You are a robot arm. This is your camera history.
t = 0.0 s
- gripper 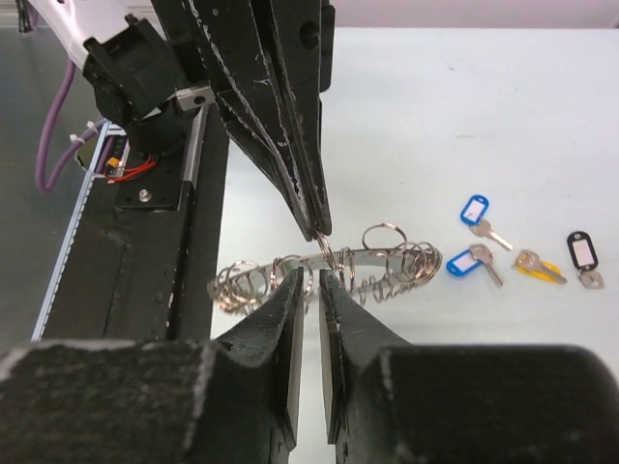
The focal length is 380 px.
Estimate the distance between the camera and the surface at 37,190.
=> ~44.9 centimetres
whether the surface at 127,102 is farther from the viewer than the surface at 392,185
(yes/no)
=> No
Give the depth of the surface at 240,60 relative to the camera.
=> ~13.7 centimetres
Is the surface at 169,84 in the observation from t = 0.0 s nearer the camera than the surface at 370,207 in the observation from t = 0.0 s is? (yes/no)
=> Yes
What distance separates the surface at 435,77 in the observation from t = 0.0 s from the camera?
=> ~55.9 centimetres
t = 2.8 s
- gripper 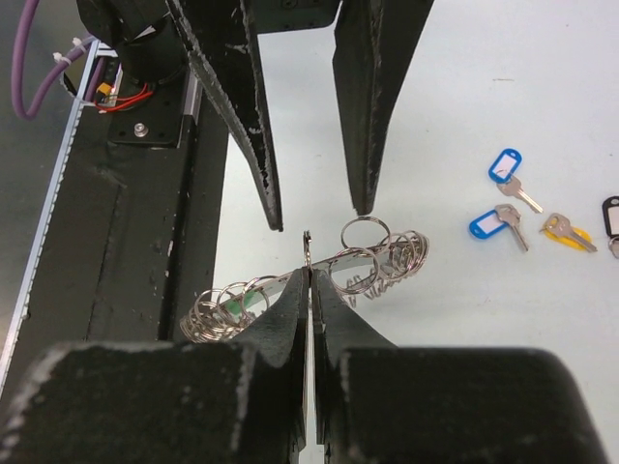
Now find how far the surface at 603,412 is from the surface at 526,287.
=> ~11.9 centimetres
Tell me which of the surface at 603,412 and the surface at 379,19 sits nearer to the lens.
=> The surface at 379,19
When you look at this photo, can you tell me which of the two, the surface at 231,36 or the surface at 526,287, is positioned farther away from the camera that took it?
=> The surface at 526,287
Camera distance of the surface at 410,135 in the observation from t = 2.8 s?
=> ~41.1 centimetres
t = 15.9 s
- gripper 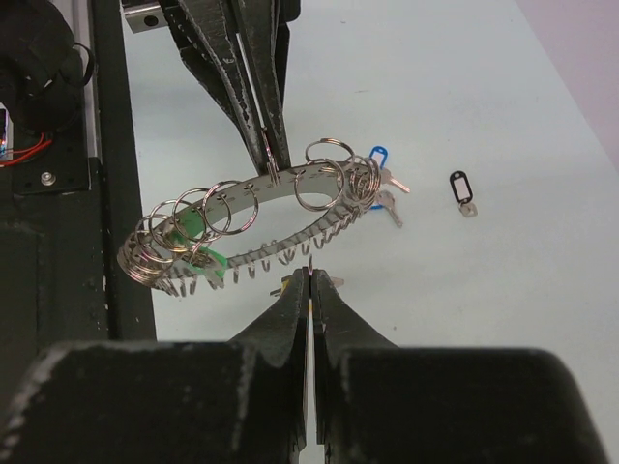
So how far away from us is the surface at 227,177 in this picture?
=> ~45.5 centimetres
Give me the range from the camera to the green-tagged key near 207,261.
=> ~16.7 centimetres
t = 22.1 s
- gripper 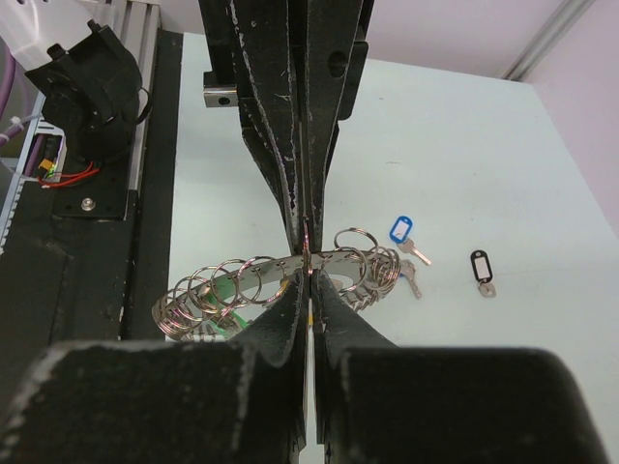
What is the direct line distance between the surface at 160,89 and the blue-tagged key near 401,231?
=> ~40.0 centimetres
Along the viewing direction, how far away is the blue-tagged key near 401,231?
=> ~51.4 centimetres
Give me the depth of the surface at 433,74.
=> ~72.0 centimetres
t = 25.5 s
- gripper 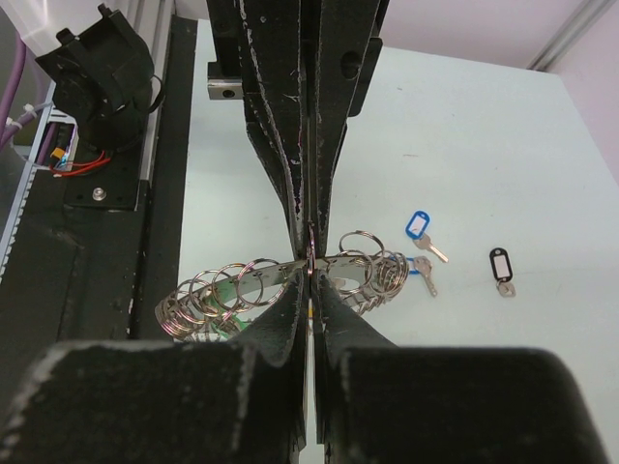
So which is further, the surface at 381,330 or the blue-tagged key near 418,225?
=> The blue-tagged key near 418,225
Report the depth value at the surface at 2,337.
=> ~33.5 centimetres
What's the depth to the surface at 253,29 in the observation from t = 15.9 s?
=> ~13.0 centimetres
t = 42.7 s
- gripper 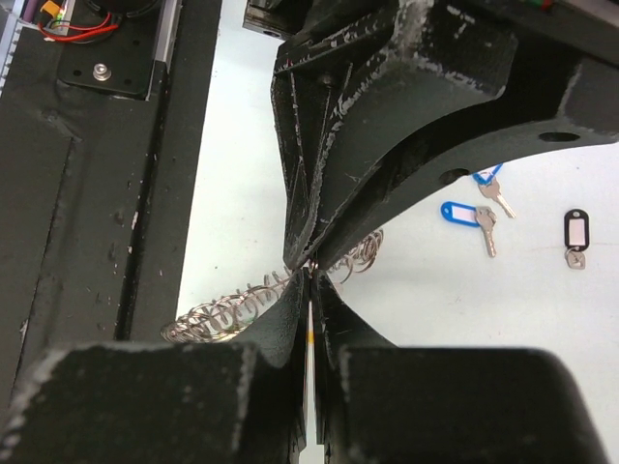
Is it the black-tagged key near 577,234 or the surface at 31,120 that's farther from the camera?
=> The black-tagged key near 577,234
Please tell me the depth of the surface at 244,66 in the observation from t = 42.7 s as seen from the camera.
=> ~36.6 centimetres
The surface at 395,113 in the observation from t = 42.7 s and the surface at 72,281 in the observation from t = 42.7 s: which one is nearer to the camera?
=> The surface at 395,113 in the observation from t = 42.7 s
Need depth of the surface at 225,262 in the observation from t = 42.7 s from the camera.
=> ~32.2 centimetres
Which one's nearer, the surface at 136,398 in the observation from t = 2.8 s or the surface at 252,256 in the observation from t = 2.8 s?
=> The surface at 136,398 in the observation from t = 2.8 s
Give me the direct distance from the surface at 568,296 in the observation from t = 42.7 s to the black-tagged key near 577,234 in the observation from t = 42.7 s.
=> ~6.8 centimetres
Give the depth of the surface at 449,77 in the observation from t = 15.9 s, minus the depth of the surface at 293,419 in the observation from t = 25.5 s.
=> 53.9 centimetres
